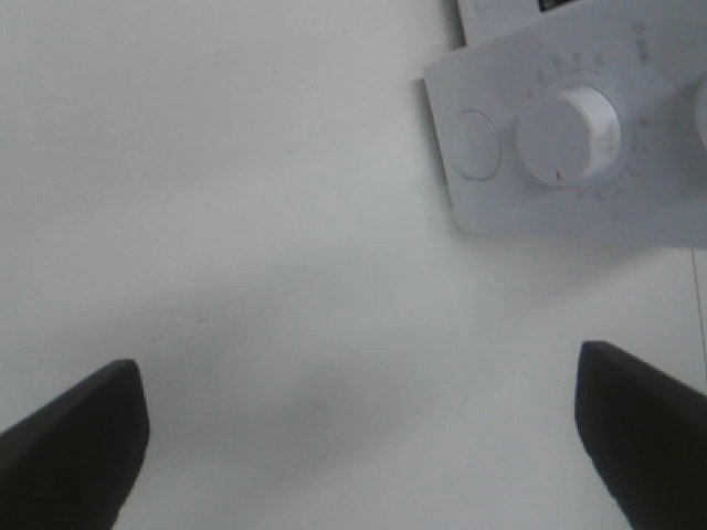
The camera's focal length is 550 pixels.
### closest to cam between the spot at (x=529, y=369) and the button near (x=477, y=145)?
The button near (x=477, y=145), I think.

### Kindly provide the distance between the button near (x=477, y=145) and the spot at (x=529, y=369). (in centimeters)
About 17.5cm, straight-line.

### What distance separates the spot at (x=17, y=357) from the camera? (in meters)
I'd say 0.223m.

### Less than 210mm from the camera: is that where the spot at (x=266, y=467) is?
no

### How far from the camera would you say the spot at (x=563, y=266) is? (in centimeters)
About 38.1cm.

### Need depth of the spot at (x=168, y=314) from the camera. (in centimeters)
About 25.0cm from the camera.

